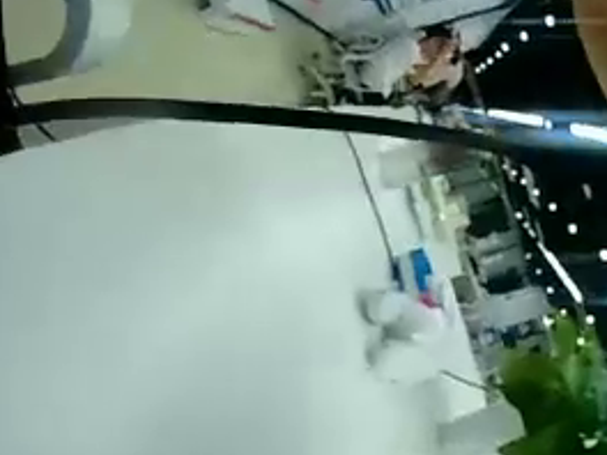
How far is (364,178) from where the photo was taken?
75.3 cm

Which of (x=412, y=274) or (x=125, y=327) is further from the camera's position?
(x=412, y=274)

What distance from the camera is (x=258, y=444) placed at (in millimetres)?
232

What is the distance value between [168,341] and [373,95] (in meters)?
4.198

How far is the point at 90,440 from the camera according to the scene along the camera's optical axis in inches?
5.51

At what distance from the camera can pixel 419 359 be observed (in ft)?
1.691

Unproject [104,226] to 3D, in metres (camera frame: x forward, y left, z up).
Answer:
(0.189, 0.082, 0.005)

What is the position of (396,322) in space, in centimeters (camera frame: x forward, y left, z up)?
(52.7, -10.4, -10.6)

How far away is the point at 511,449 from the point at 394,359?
24.0 cm

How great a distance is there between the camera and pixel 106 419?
0.151 meters

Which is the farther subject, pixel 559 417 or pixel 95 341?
pixel 559 417

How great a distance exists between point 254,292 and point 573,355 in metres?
0.433

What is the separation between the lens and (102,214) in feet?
0.620

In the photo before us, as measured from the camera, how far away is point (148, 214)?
220mm

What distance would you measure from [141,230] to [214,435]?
0.316 ft

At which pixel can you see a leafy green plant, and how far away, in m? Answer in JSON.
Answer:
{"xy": [566, 423], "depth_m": 0.515}

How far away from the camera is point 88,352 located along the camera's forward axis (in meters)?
0.157

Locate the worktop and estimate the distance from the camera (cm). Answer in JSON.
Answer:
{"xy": [31, 375], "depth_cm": 13.0}

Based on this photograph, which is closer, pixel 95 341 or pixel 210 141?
pixel 95 341
